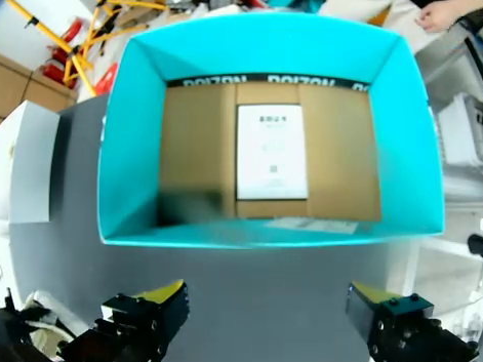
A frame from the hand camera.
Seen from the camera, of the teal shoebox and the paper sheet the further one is the paper sheet.
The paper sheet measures 111 mm across.
